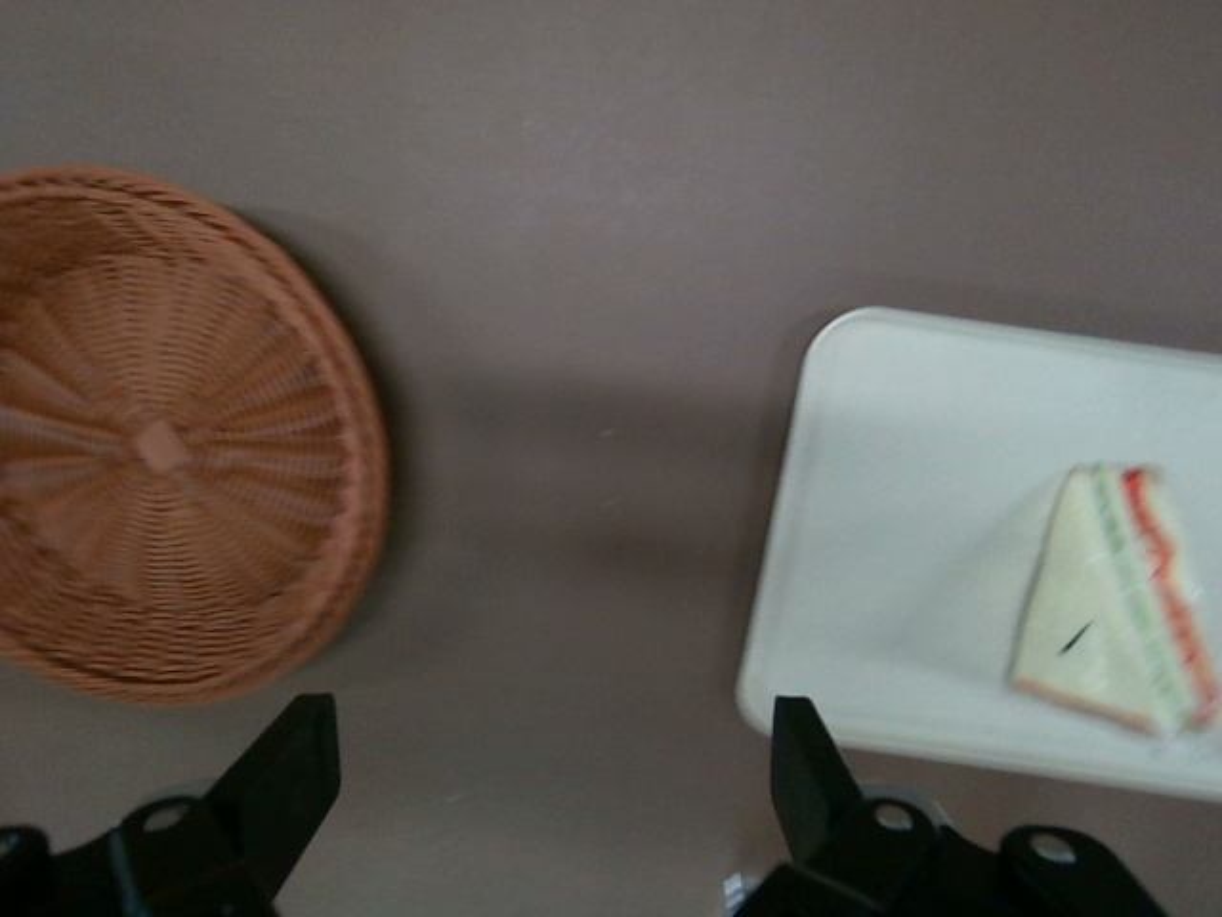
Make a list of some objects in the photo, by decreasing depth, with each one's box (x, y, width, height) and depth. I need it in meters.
- brown wicker basket: [0, 168, 388, 537]; 0.435 m
- white tray: [739, 308, 483, 491]; 0.426 m

